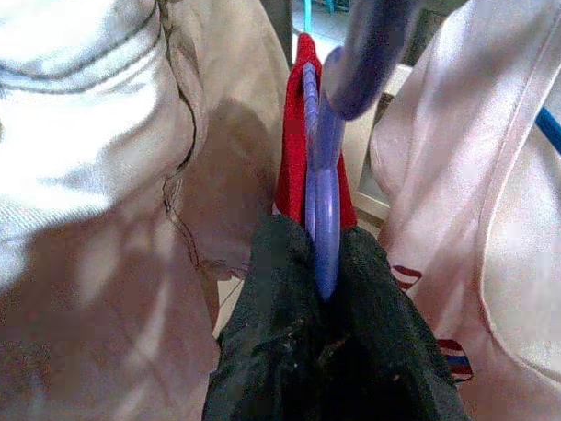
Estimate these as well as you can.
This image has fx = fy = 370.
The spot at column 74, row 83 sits 10.7 centimeters from the camera.
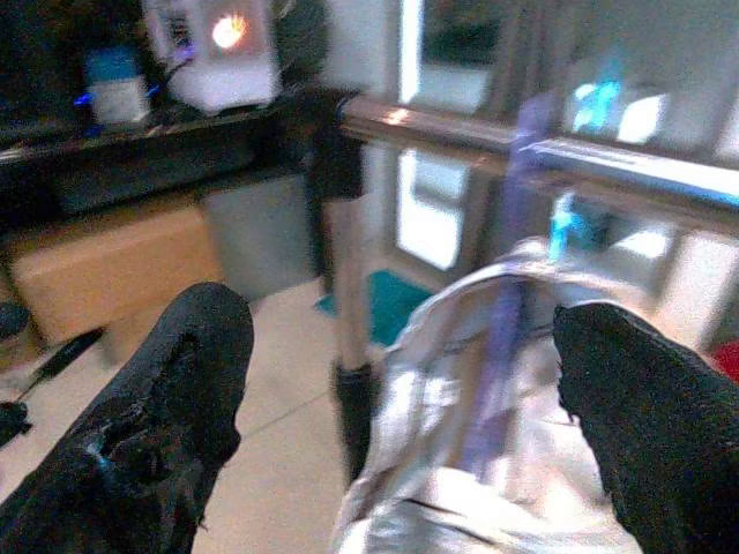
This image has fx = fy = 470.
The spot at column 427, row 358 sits 30.0 centimeters from the camera.
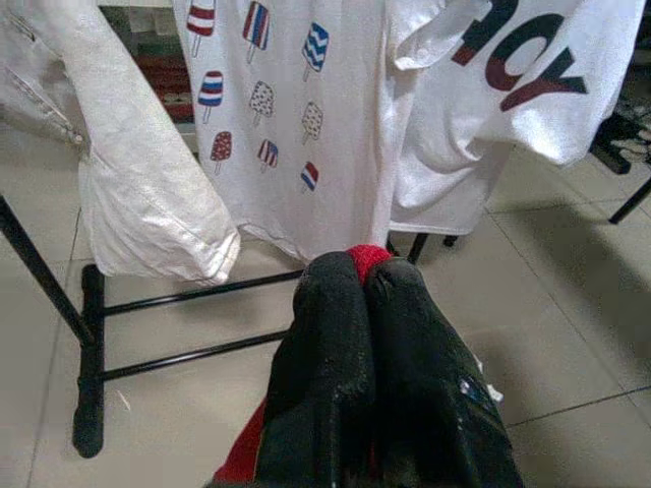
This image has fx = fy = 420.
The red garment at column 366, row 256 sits 9.4 centimeters from the camera.
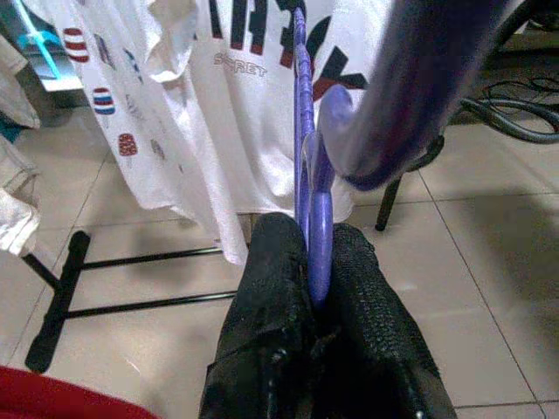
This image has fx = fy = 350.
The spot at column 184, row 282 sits 87.6 centimeters from the camera.
